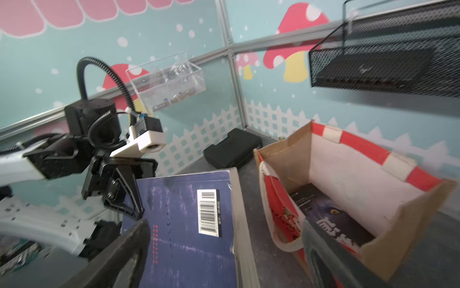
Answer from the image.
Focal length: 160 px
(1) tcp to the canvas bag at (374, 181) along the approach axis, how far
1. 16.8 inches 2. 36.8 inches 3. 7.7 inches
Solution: 3. 7.7 inches
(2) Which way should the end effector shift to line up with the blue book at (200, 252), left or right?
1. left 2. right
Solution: 1. left
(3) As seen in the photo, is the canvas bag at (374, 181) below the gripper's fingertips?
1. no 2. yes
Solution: 1. no
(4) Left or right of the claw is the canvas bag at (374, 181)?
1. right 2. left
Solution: 1. right
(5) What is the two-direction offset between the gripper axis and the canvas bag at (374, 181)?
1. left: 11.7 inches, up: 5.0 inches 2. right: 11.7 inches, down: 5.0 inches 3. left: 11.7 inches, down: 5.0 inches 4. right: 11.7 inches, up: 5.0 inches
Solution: 2. right: 11.7 inches, down: 5.0 inches
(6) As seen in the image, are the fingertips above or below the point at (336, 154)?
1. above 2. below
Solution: 2. below
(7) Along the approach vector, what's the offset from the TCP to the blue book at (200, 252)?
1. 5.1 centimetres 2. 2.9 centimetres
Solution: 2. 2.9 centimetres
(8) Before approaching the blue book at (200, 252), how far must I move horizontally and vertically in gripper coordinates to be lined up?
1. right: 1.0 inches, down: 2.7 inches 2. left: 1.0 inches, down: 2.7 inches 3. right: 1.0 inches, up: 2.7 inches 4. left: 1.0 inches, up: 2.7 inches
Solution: 2. left: 1.0 inches, down: 2.7 inches
